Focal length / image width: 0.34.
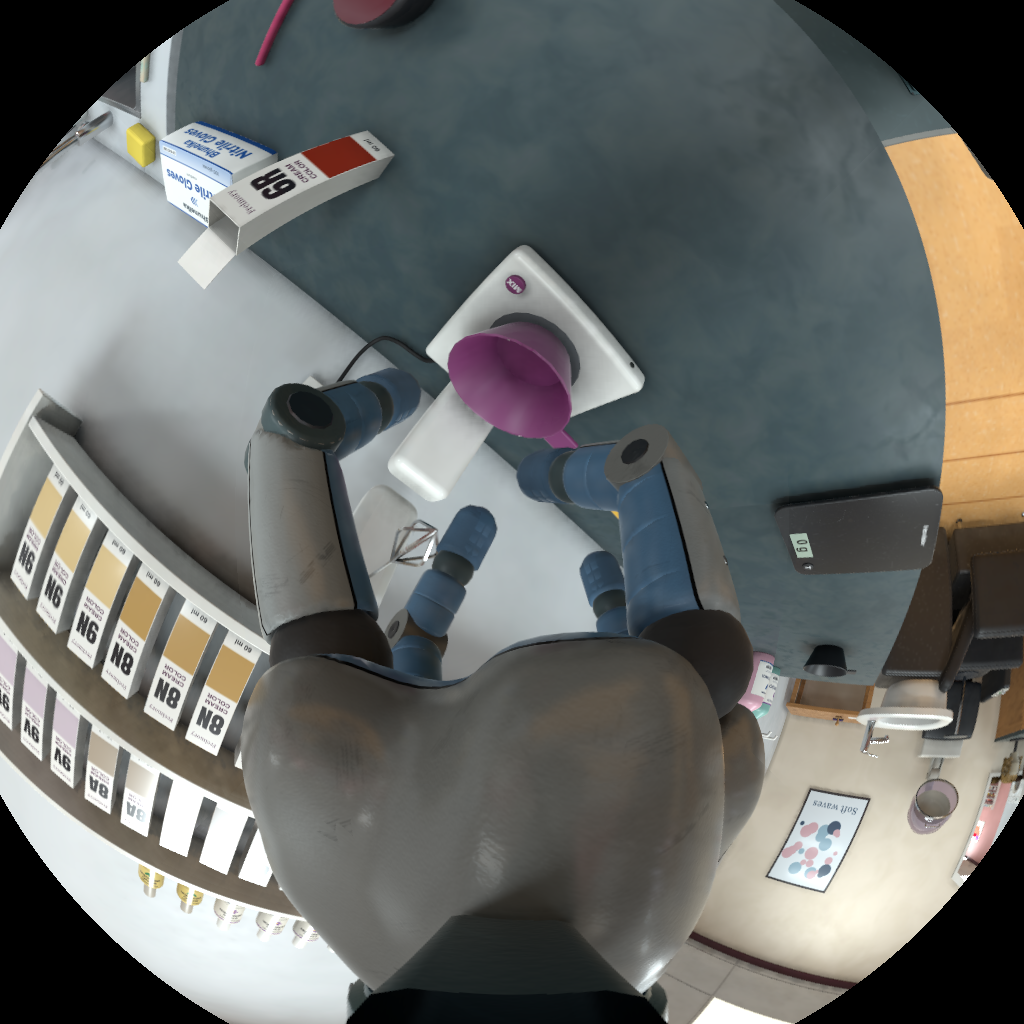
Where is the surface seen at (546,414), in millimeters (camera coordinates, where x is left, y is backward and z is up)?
(-34, -336, 96)

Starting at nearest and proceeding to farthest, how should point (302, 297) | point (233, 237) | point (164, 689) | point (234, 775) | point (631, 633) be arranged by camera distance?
1. point (631, 633)
2. point (233, 237)
3. point (164, 689)
4. point (234, 775)
5. point (302, 297)

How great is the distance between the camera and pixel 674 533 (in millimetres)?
62

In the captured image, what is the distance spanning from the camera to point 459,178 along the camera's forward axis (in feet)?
0.641

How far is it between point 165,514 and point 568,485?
484mm

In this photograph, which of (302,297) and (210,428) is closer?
(210,428)

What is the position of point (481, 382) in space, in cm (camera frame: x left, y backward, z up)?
(3.1, -34.2, 13.2)

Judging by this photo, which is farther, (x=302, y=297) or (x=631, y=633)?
(x=302, y=297)

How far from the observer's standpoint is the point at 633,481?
8.1cm

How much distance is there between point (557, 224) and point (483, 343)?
13.2 centimetres

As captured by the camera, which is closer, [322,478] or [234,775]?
[322,478]

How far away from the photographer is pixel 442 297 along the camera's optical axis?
0.328 metres

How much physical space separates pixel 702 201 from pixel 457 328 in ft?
0.855

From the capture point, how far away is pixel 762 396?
24.9 centimetres

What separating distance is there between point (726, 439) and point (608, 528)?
1.036 ft

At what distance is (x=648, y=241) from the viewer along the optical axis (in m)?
0.191

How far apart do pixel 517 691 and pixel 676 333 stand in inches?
12.13

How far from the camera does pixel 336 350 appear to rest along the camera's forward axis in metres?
0.428

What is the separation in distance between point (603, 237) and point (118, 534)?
50.8cm

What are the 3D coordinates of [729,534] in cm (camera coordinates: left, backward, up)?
(-31.4, -44.2, -3.2)

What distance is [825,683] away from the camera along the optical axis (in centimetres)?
191.2

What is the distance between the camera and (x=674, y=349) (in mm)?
264

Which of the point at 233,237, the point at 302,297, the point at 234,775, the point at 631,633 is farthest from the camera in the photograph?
the point at 302,297
